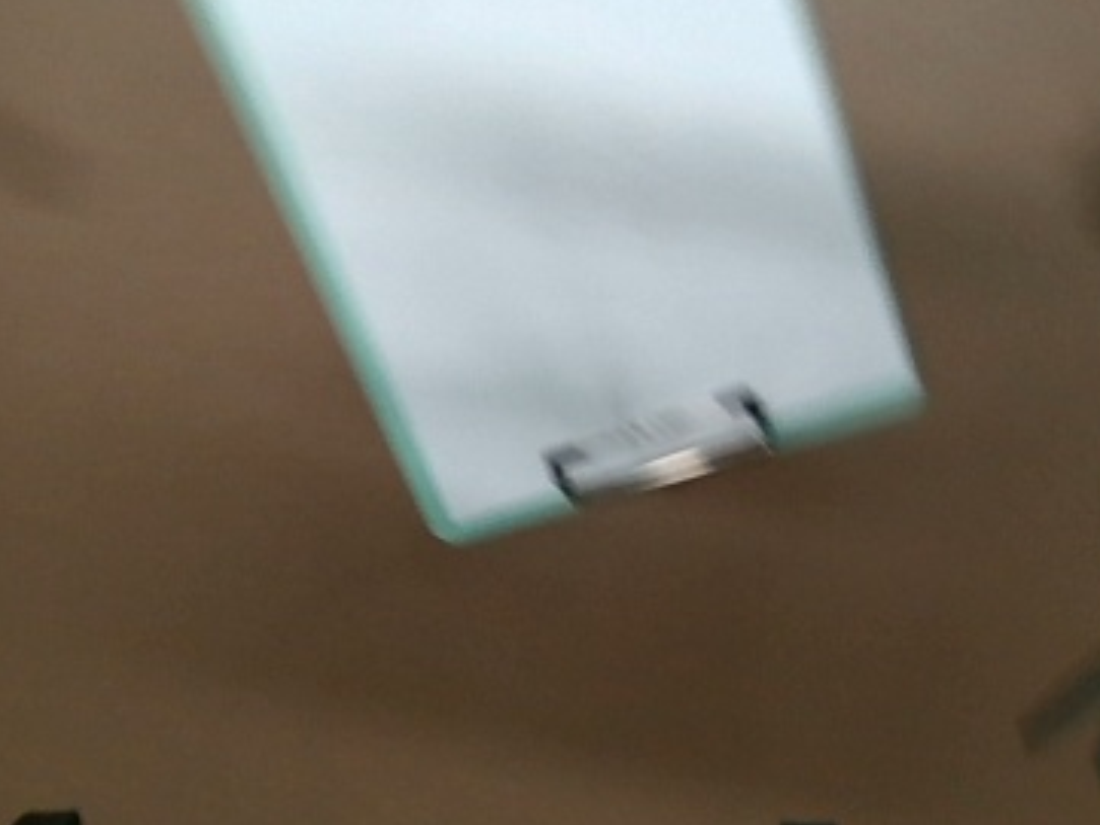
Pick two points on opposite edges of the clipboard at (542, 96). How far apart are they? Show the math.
Physical size ≈ 22.8 cm
Edges: (268, 178), (809, 18)
Size in the image = √((809 - 268)² + (178 - 18)²) = 564 px
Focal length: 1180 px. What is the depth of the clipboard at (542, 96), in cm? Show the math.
Distance = focal length × physical size / size in the image = 1180 × 22.8 / 564 = 47.7 cm
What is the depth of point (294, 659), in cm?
58.2
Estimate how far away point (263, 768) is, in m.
0.607
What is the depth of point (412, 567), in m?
0.555
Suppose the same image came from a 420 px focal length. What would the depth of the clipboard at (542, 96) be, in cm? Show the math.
Distance = focal length × physical size / size in the image = 420 × 22.8 / 564 = 17.0 cm
